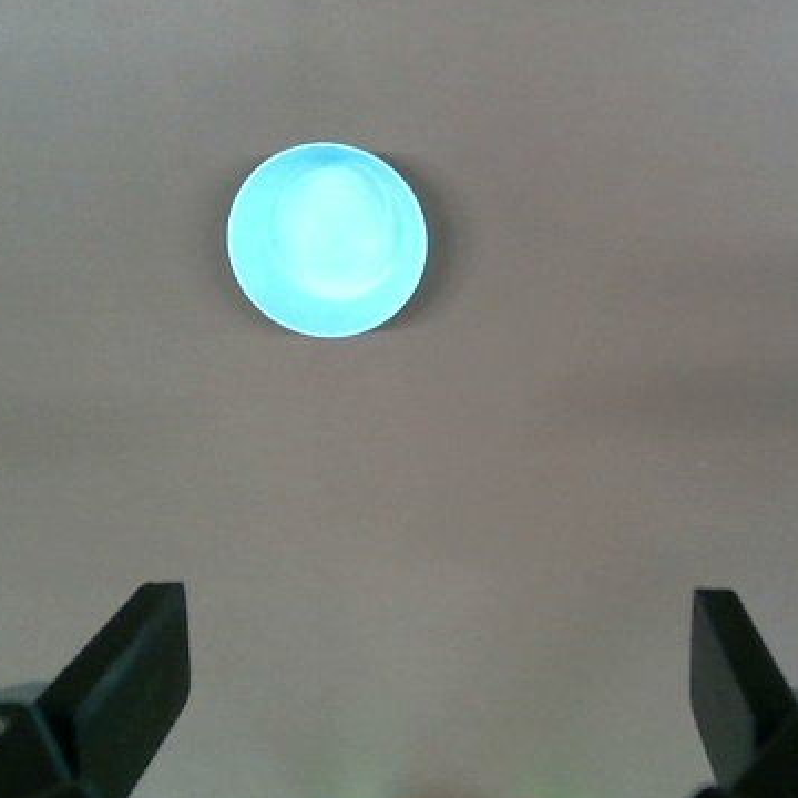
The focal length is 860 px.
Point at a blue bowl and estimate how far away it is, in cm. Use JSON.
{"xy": [326, 242], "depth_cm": 55.9}
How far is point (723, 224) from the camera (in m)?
0.575
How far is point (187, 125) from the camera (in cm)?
54.2
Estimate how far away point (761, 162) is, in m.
0.567
